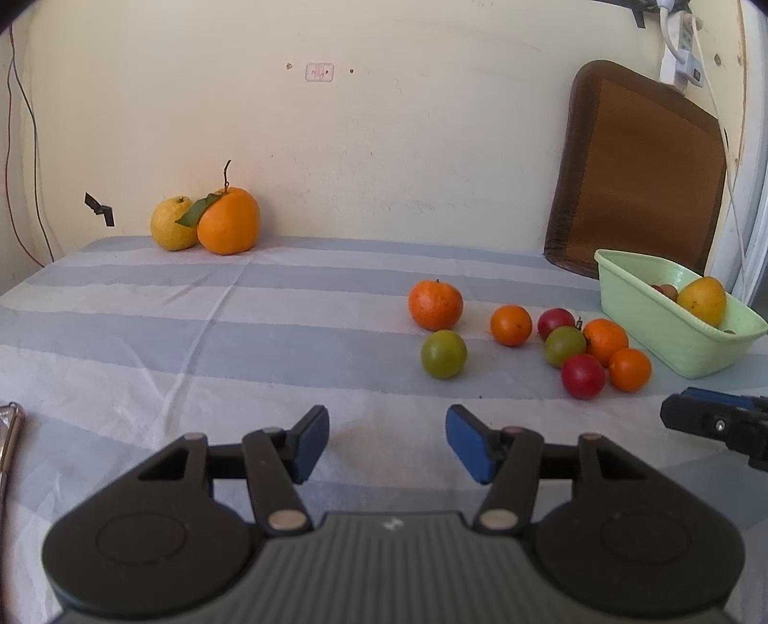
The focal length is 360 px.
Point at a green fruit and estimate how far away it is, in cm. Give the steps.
Pixel: (443, 354)
Opposite edges: (444, 330), (444, 379)
Span in pixels = 379 − 330 = 49 px
True span ≈ 2.9 cm
Distance from the camera = focal length × true span ÷ span in pixels = 360 × 2.9 ÷ 49 = 21.3 cm
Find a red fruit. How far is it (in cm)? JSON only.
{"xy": [582, 376], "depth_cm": 19.0}
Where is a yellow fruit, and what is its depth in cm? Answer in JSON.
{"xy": [170, 224], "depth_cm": 34.9}
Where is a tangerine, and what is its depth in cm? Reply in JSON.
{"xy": [436, 306], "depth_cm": 24.3}
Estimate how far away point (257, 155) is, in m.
0.400
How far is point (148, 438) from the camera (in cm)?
14.9
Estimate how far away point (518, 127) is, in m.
0.391
